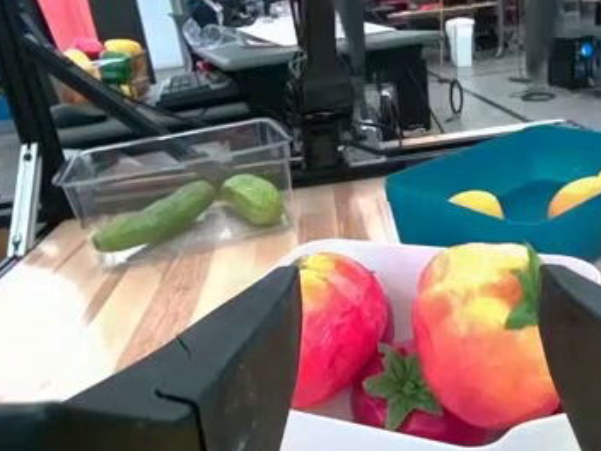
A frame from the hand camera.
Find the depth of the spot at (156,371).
around 7.0 centimetres
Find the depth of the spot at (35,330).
around 51.9 centimetres
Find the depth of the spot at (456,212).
around 43.5 centimetres
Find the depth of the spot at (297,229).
around 63.1 centimetres
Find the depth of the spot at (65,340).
around 49.0 centimetres
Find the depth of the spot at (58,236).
around 73.0 centimetres
